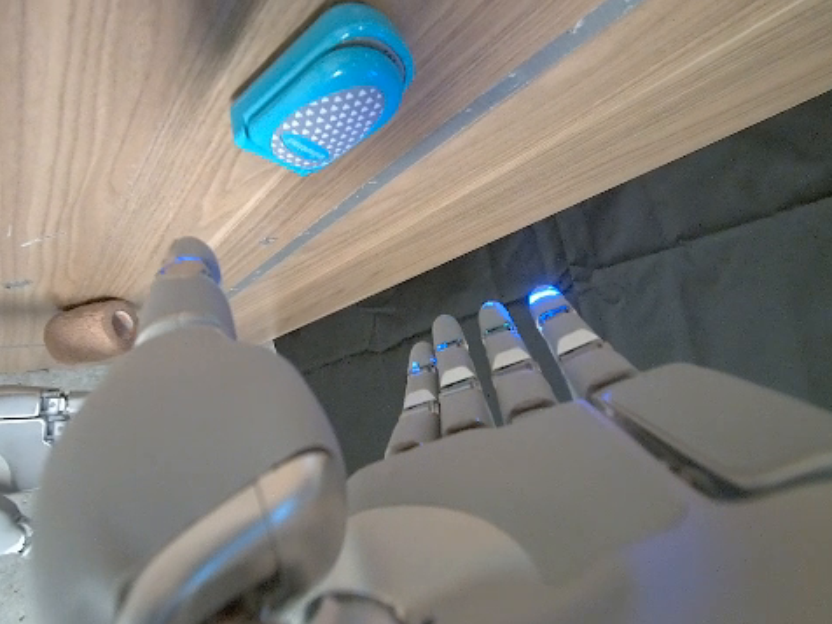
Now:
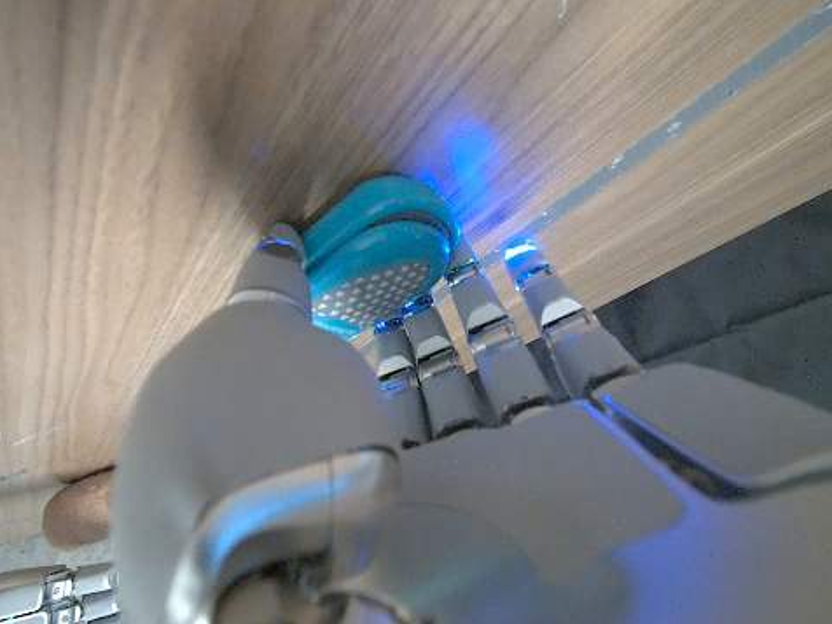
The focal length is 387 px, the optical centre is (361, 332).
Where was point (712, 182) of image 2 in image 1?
[671, 73]
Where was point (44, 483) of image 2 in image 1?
[43, 304]
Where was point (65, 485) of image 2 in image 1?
[61, 311]
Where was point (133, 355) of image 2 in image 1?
[134, 161]
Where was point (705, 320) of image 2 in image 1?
[658, 233]
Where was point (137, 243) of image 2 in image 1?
[145, 26]
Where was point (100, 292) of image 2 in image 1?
[110, 77]
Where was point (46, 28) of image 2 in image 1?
out of view
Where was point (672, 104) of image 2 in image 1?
out of view
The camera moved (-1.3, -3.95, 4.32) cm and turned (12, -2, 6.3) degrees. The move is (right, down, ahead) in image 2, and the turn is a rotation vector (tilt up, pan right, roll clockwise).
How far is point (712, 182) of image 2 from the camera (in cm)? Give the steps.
Match in image 1: (671, 73)
Lens distortion: small, but non-square pixels can throw off triangulation
Depth by eye ≈ 22.9 cm
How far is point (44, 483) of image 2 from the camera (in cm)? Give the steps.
Match in image 1: (43, 304)
Lens distortion: small, but non-square pixels can throw off triangulation
Depth by eye ≈ 37.8 cm
